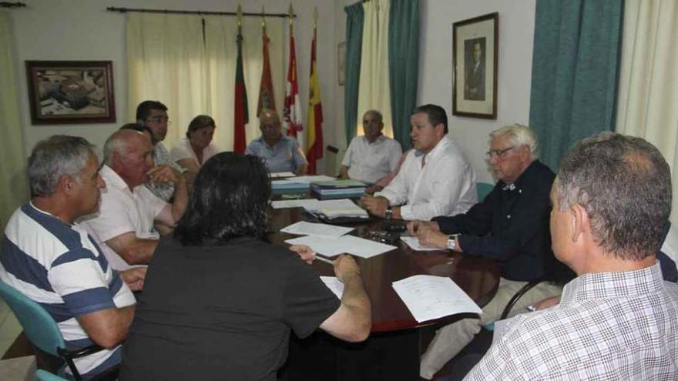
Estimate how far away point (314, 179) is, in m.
3.85
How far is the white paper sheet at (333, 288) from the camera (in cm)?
167.9
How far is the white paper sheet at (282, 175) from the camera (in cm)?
421.1
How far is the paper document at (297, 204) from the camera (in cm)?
296.3
